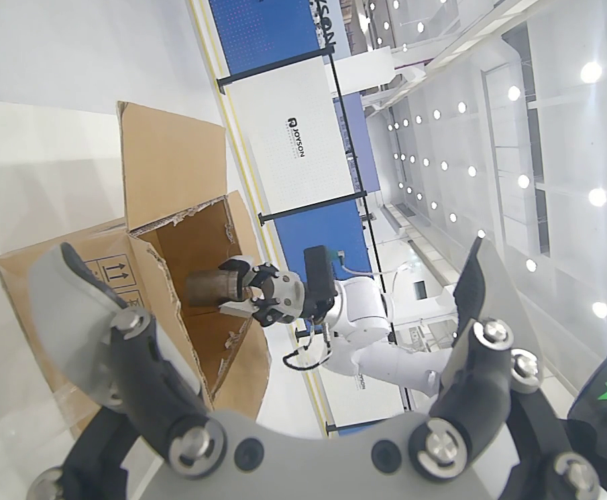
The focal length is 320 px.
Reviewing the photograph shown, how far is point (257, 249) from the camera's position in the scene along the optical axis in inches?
28.55

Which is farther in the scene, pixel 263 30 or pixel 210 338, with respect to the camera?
pixel 263 30

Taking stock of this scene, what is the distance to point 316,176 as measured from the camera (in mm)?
3206

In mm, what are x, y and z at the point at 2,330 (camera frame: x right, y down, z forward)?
(-308, 83, 329)

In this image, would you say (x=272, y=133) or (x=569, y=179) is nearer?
(x=272, y=133)

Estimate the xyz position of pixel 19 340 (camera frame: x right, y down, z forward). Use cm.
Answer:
(-30.3, 9.7, 34.5)

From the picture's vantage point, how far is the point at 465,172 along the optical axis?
6.451 m

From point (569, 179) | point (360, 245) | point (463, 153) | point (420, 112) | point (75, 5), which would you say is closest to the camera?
point (75, 5)

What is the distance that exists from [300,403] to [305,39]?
3.744 m

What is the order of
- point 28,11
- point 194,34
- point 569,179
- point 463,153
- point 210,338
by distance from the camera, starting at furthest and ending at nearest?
point 463,153
point 569,179
point 194,34
point 28,11
point 210,338

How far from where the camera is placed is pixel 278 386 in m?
3.133

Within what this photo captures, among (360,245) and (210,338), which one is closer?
(210,338)

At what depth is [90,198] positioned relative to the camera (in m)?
0.476

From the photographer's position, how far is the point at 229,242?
2.032 ft

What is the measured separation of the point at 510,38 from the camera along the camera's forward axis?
14.871 ft

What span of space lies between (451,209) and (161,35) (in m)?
6.698

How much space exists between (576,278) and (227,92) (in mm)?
5363

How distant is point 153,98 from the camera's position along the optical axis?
1.884 metres

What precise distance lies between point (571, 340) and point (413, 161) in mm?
4805

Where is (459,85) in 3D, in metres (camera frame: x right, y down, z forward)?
(3.019, -3.190, 5.816)

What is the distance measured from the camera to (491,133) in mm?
5347

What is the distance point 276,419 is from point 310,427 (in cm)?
107.9

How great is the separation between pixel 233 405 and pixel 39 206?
35.5 cm
